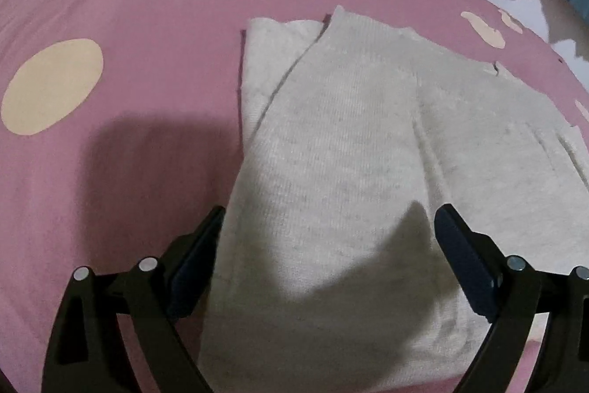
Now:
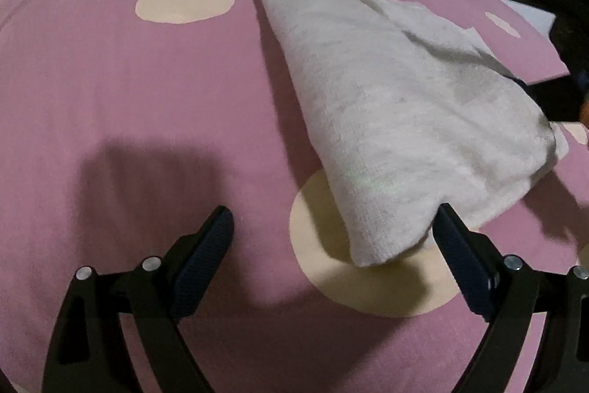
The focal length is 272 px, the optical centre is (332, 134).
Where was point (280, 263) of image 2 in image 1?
hidden
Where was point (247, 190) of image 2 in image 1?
hidden
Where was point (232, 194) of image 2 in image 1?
hidden
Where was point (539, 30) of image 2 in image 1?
out of view
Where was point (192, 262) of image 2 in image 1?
on the gripper
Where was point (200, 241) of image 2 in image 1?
on the gripper
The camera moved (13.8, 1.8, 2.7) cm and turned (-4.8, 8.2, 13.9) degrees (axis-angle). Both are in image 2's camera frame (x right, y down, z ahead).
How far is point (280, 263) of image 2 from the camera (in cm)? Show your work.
In image 1: hidden, so can't triangulate
Depth: about 10.8 cm
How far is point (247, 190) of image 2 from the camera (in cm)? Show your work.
In image 1: hidden, so can't triangulate
Depth: about 12.6 cm
